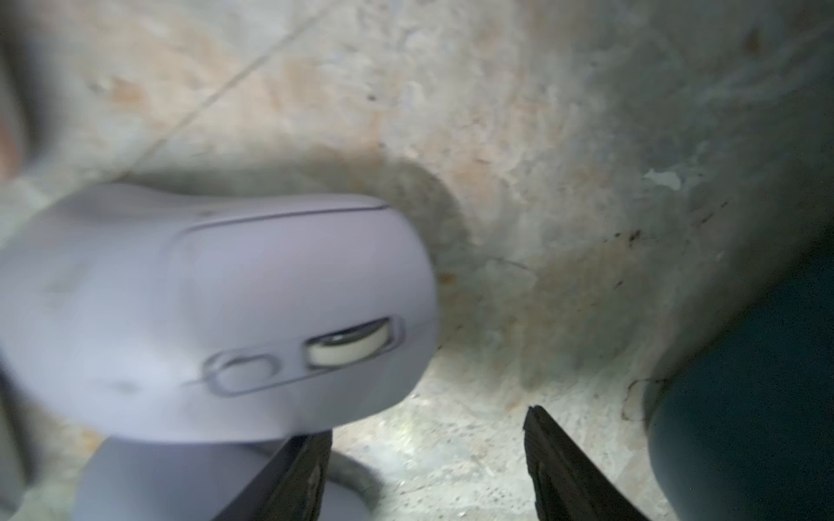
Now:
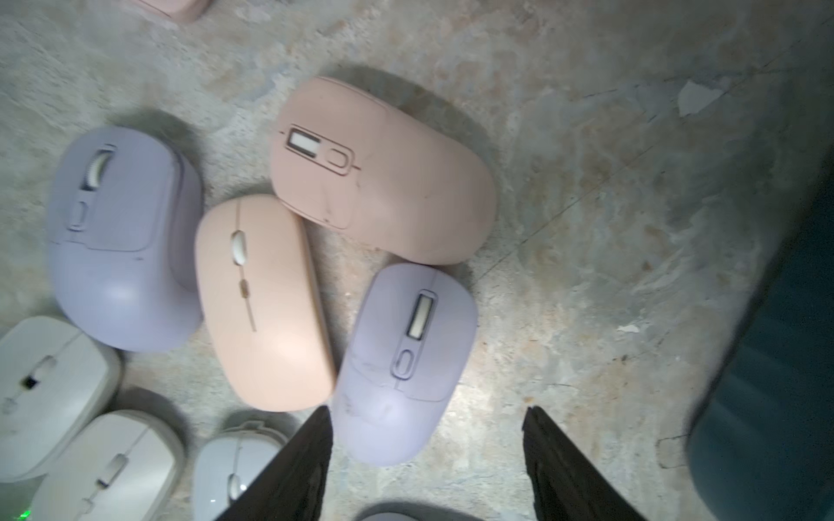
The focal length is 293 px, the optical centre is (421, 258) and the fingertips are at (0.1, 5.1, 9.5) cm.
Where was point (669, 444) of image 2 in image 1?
[646, 389]
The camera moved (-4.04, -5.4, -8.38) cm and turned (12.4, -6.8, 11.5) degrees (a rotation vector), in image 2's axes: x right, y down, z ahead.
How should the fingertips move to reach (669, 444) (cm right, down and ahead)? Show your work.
Match in image 1: (646, 389)
Lens distortion: small
Without the rotation = (646, 389) rotated by (-12.4, 6.8, -11.5) degrees = (777, 430)
Parallax in x = 777 - 669 = 108 px
Pixels from centre = 777 - 421 = 356 px
Depth = (focal length * move right - pixels from centre * move ahead) / parallax = (293 * (-4.04) - 356 * (-8.38)) / 108 = (-1183.72 - (-2983.28)) / 108 = 1799.56 / 108 = 16.7 cm
Right of the camera ≈ 14.2 cm
Down from the camera ≈ 10.0 cm
From the fingertips = (right, down, depth) - fingertips = (14.2, 10.0, 16.7) - (0.1, 5.1, 9.5) = (14.1, 4.9, 7.2) cm
Between the fingers? no
